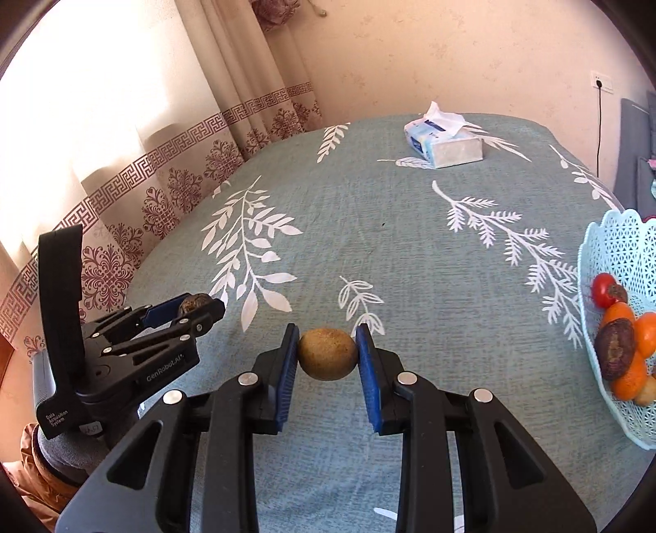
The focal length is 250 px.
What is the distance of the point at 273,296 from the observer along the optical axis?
10.05 inches

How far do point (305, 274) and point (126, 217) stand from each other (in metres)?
0.454

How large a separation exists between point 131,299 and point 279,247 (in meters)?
0.264

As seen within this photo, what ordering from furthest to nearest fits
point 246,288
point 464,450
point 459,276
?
point 246,288, point 459,276, point 464,450

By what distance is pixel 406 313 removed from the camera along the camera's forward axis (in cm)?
19.6

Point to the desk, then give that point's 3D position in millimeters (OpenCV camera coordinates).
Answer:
(411, 254), at (85, -14, 238)

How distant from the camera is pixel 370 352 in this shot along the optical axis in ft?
0.318

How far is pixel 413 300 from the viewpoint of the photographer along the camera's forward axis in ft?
0.659

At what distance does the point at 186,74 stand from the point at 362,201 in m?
0.598

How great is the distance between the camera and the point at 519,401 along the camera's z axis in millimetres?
111

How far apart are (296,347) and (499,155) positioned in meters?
0.421

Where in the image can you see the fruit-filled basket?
(615, 246)

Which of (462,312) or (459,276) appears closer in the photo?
(462,312)

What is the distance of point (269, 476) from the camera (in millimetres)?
127

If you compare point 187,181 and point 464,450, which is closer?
point 464,450

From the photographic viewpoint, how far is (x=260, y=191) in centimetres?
45.1

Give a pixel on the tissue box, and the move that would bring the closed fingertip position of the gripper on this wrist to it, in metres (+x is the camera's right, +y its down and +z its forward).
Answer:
(444, 142), offset (0.170, -0.219, 0.172)

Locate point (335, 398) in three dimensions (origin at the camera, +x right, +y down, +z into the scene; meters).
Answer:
(0.008, 0.091, 0.161)

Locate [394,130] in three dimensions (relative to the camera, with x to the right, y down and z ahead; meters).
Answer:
(0.145, -0.291, 0.458)

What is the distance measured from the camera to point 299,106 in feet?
3.252
